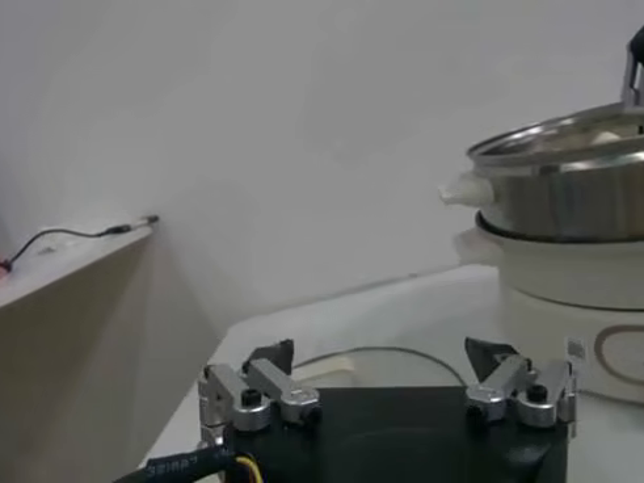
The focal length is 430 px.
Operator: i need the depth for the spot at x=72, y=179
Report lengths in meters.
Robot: About 0.79 m from the camera.
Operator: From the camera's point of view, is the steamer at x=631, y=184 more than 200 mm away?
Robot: yes
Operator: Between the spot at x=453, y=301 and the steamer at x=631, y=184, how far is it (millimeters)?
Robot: 372 mm or so.
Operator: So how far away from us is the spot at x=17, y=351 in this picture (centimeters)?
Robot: I'd estimate 89 cm.
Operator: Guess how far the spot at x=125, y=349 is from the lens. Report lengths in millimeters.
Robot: 864 mm.
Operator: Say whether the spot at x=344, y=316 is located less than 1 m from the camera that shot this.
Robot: yes
